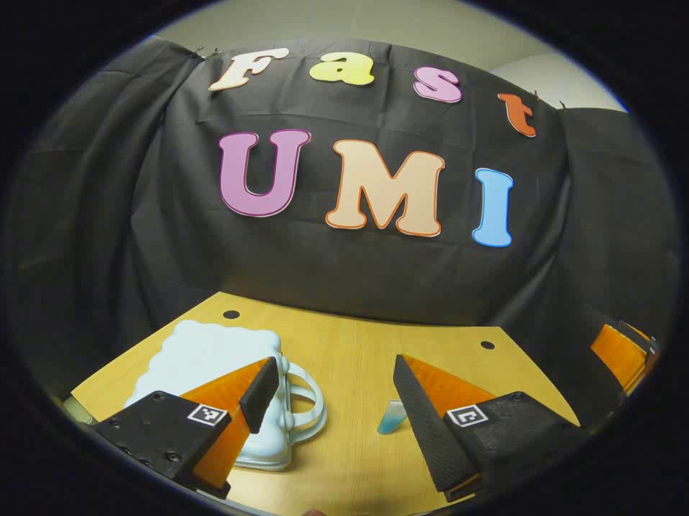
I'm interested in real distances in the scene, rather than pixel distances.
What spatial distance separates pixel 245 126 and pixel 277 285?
56.5 cm

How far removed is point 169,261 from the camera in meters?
0.672

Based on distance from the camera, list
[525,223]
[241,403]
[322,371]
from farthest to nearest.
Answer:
[525,223] > [322,371] > [241,403]

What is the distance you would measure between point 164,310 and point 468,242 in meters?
1.180

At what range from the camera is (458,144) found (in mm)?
528

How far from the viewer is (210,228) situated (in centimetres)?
62.6

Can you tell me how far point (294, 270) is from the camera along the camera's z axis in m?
0.673

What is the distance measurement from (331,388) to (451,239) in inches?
21.22

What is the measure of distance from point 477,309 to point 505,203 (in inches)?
16.36

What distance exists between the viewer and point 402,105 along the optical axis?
497 mm

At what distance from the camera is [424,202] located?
583 millimetres

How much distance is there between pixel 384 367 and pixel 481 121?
2.779 feet

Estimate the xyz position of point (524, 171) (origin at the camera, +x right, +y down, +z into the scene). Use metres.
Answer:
(0.586, -0.321, 0.524)

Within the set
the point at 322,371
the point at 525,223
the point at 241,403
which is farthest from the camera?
the point at 525,223

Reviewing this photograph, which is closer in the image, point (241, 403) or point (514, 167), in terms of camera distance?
point (241, 403)

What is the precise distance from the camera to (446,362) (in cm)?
50.4

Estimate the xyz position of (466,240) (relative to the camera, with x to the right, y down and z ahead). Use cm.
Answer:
(36.1, -6.0, 61.2)

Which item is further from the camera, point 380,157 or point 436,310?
point 436,310

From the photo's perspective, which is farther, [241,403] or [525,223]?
[525,223]

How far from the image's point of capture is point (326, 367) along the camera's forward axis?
467 millimetres

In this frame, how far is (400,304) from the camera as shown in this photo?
701 millimetres

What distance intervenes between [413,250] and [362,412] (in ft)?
1.610

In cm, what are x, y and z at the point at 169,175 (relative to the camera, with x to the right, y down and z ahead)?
(-58.8, -32.0, 56.3)
